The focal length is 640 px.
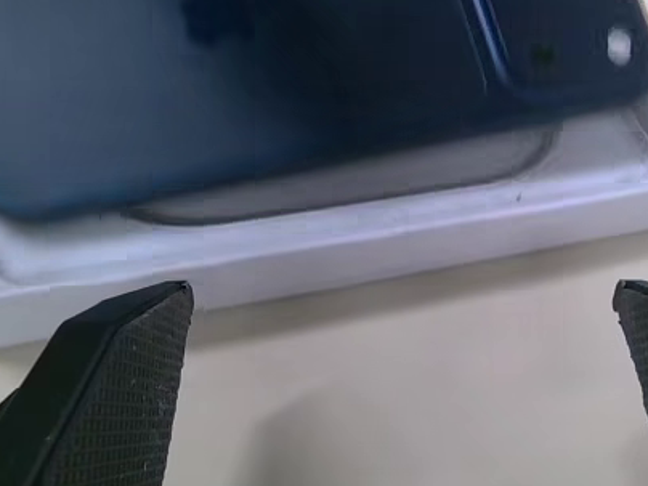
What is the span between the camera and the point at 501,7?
0.514 feet

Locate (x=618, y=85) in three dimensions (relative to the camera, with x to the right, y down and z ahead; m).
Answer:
(0.075, -0.040, 0.158)

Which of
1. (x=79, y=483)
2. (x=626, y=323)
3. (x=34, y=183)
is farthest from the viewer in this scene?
(x=34, y=183)

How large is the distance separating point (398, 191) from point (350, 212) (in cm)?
1.5

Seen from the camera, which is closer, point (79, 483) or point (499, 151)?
point (79, 483)

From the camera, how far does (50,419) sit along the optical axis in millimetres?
62

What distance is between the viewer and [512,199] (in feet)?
0.536

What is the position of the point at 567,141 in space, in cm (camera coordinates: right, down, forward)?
(6.9, -2.9, 17.7)

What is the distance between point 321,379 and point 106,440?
0.075 meters

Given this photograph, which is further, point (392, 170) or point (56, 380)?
point (392, 170)

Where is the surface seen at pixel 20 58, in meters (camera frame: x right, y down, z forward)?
(-0.067, -0.041, 0.142)

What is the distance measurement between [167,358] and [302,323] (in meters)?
0.058

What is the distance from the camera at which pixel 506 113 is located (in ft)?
0.497

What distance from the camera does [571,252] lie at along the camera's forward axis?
0.166 meters

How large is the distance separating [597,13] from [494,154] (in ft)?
0.145

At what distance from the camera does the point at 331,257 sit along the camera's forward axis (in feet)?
0.464

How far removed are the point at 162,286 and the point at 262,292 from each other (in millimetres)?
49

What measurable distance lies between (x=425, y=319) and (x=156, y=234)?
66 millimetres

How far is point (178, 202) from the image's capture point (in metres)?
0.150

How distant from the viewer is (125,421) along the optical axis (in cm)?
7.4

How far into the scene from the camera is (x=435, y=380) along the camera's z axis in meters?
0.141

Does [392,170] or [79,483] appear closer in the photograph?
[79,483]

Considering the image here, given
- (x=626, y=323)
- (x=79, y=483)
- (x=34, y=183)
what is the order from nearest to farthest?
(x=79, y=483) → (x=626, y=323) → (x=34, y=183)
